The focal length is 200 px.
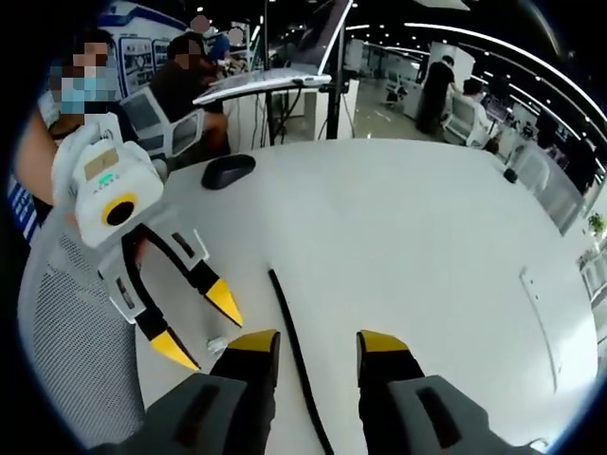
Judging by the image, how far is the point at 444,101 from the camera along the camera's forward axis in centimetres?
200.7

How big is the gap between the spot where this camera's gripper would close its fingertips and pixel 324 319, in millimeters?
60

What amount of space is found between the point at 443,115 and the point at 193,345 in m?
3.51

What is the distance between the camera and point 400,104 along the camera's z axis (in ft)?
9.65

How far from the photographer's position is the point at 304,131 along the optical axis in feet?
6.25

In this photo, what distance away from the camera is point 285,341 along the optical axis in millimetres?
166

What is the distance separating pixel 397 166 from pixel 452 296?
278 mm

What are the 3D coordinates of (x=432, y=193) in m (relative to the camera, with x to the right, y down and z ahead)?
(0.224, -0.077, 0.318)

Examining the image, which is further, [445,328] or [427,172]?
[427,172]

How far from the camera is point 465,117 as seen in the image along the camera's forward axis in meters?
1.46

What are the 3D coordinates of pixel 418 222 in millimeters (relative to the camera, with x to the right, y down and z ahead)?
(159, -19, 268)

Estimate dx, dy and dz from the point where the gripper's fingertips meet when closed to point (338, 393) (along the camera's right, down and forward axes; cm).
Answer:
(1.9, 7.7, 0.9)

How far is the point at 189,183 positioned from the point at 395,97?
13.363 feet

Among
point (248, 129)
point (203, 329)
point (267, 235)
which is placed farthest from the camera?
point (248, 129)

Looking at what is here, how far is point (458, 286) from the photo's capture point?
0.660 ft

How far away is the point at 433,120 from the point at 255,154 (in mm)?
3236

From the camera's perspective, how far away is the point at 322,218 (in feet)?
0.87

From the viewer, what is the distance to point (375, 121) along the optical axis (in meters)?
2.54

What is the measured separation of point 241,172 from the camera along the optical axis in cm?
31.2

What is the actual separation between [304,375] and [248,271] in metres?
0.12

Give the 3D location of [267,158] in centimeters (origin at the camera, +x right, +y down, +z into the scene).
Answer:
(-8.4, -14.8, 36.2)

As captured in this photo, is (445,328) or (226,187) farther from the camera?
(226,187)

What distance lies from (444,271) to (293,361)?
20.8 centimetres

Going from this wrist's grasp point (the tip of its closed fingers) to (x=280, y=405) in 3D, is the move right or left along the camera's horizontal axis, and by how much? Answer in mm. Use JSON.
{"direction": "left", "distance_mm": 31}

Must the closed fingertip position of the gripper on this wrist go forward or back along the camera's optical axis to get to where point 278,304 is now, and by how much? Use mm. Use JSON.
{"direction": "forward", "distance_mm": 64}

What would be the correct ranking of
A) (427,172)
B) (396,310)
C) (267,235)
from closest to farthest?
(396,310) < (267,235) < (427,172)
